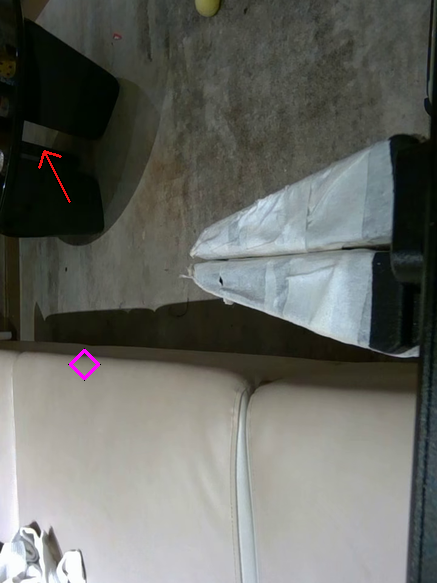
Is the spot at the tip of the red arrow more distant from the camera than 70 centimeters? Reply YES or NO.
YES
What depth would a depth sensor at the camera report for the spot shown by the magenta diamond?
69.2 centimeters
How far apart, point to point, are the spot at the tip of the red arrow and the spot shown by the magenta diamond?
119.8 centimeters
